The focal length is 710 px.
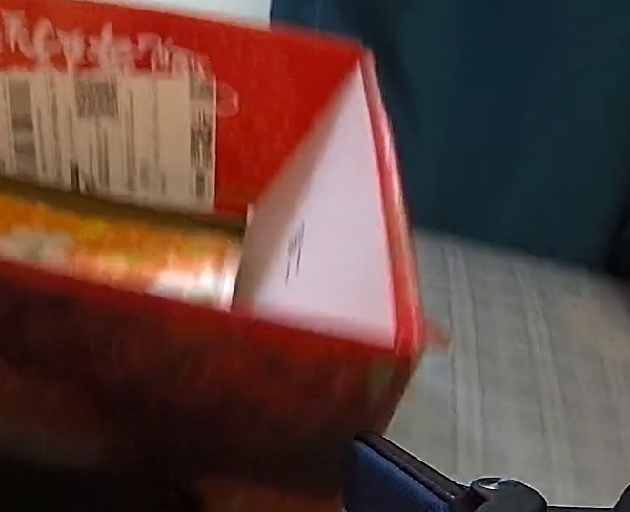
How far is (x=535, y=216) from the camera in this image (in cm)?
48.9

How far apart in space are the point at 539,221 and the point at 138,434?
14.98 inches

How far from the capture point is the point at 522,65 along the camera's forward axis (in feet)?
1.419

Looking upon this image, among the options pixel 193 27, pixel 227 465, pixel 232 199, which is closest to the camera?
pixel 227 465

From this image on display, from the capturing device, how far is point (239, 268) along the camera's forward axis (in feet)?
1.154

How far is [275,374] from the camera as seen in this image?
0.165m

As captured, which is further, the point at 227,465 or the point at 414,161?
the point at 414,161

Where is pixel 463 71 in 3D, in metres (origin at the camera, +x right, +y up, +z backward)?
(0.101, 0.117, -0.448)

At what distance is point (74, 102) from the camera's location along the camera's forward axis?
358 millimetres

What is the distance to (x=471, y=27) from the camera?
1.410 feet

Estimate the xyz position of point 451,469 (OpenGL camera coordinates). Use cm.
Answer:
(6.5, -9.3, -30.6)

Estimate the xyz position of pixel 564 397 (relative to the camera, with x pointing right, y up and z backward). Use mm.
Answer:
(140, -73, -368)

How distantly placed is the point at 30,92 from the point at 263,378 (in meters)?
0.262

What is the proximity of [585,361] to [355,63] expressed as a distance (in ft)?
0.712

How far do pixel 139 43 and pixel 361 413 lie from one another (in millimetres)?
246

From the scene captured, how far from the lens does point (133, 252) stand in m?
0.352

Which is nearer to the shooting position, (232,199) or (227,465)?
(227,465)

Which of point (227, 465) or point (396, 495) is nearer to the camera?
point (396, 495)

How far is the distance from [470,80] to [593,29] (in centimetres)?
9.1

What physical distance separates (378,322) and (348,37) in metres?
0.307

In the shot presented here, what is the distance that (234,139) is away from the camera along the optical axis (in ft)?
1.210

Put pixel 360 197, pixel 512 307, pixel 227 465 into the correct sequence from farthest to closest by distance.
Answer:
pixel 512 307 → pixel 360 197 → pixel 227 465

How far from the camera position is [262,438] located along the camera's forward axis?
17.8cm
